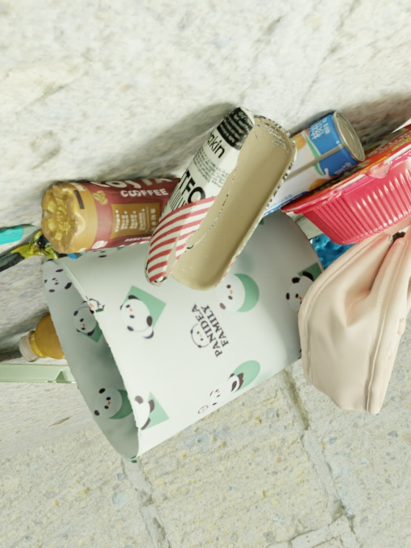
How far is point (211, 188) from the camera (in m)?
0.577
